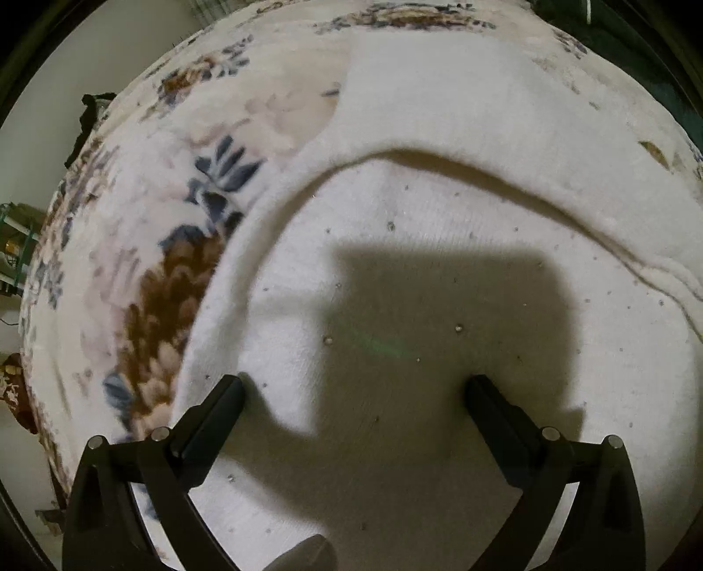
Taking depth into account, the floral blanket located at [145, 272] and the white garment located at [439, 281] are 17 cm apart.
Comparing the floral blanket located at [145, 272] with the white garment located at [439, 281], the nearer to the camera is the white garment.
Looking through the camera, the point at [340, 348] is about 11 cm away.
Behind the point at [505, 233], at a greater camera distance, sits the point at [250, 184], by 3 cm.
The camera's distance to the point at [541, 345] comes out to 10 cm.
Looking through the camera, the point at [156, 273] is about 13 cm away.
The Euclidean distance from the point at [156, 273] to the point at [505, 233] measures 19 cm.
